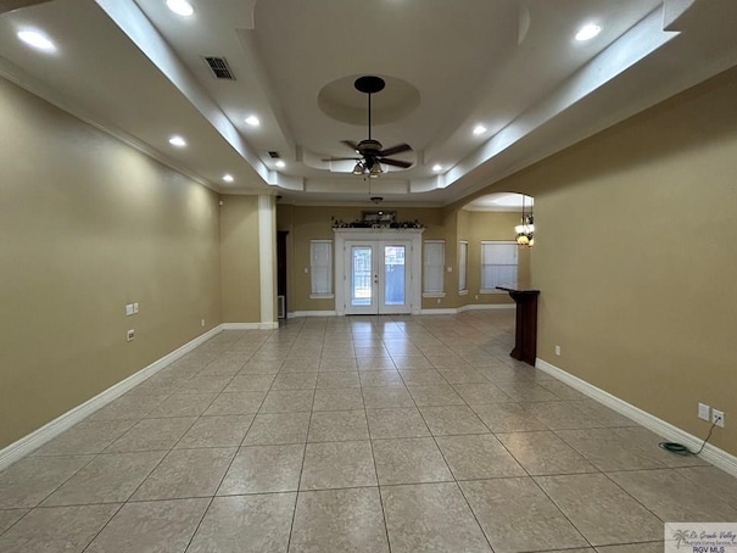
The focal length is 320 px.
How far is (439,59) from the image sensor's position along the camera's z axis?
9.31 ft

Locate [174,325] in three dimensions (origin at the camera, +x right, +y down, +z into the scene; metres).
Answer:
(-2.88, 0.73, 4.79)

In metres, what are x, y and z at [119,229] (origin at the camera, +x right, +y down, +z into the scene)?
(-2.75, -0.52, 3.55)

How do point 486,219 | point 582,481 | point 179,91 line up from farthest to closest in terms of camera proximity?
point 486,219, point 179,91, point 582,481

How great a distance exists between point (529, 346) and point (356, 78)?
13.4 feet

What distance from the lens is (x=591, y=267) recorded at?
3.59 metres

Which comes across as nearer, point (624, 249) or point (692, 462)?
point (692, 462)

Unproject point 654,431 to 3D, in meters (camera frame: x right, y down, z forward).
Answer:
(2.47, 1.34, 2.85)

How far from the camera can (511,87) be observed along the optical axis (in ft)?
10.1

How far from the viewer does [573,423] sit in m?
3.00

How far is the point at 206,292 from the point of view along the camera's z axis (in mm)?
5949

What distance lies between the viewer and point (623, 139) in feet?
10.2

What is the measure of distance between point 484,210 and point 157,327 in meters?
8.32

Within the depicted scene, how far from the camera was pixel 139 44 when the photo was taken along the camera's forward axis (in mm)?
2058

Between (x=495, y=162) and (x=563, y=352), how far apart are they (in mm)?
2750

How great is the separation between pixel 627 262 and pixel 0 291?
16.9ft

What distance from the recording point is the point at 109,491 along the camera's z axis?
6.91 ft

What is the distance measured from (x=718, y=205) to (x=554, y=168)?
1961 millimetres

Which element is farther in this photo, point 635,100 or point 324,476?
point 635,100

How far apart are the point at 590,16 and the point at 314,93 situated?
2.42 m

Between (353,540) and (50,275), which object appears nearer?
(353,540)

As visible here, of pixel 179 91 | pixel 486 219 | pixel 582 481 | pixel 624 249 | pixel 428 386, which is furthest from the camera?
pixel 486 219

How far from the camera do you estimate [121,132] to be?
3447 mm
